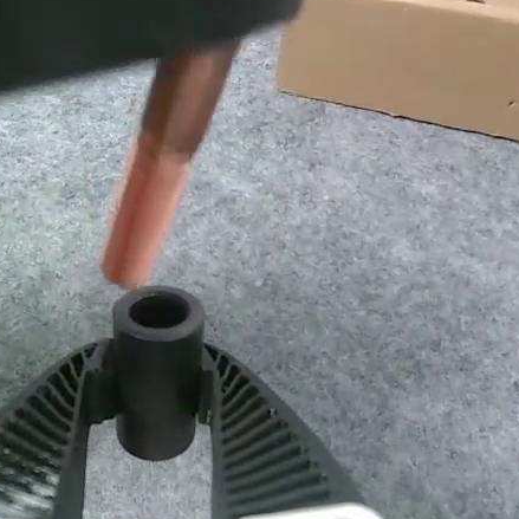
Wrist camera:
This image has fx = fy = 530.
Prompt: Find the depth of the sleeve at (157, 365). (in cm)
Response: 10.8cm

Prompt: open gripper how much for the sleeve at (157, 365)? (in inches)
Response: 0.8in

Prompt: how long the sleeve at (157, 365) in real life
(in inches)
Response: 1.6in

